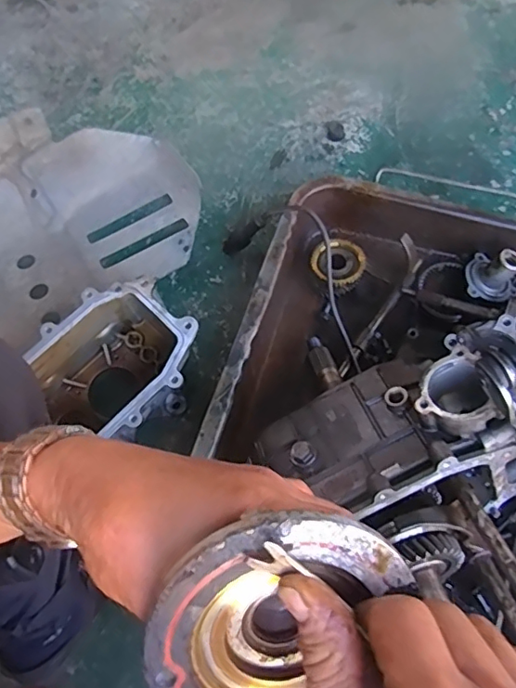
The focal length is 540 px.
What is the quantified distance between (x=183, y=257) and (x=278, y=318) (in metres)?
0.174

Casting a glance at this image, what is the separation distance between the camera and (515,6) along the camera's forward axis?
3.338ft

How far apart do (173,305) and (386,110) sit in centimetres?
51.6

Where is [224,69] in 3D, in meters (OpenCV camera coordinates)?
(-0.064, -0.523, 1.018)

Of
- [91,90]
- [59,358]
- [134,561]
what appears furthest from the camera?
[91,90]

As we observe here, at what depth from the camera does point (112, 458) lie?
0.790ft

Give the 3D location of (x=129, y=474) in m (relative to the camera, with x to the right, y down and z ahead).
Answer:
(-0.055, 0.056, 0.232)

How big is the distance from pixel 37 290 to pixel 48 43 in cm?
55.0

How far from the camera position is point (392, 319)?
775 millimetres

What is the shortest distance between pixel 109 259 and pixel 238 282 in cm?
21.0

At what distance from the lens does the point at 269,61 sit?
3.304 feet

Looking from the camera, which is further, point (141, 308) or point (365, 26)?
point (365, 26)

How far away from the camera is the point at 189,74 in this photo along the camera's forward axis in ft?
3.354

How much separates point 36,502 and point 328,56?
0.998 meters

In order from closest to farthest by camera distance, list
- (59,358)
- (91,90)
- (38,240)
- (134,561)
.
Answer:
(134,561) → (59,358) → (38,240) → (91,90)

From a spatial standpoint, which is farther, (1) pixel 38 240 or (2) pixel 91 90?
(2) pixel 91 90

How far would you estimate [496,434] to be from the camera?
19.81 inches

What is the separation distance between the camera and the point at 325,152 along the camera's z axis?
0.915 metres

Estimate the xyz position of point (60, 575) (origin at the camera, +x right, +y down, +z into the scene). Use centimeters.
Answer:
(-19.1, 22.4, 53.4)

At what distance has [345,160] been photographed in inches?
35.84

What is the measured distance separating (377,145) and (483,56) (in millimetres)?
290

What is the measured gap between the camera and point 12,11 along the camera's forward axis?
1.105m

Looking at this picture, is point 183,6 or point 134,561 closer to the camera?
point 134,561
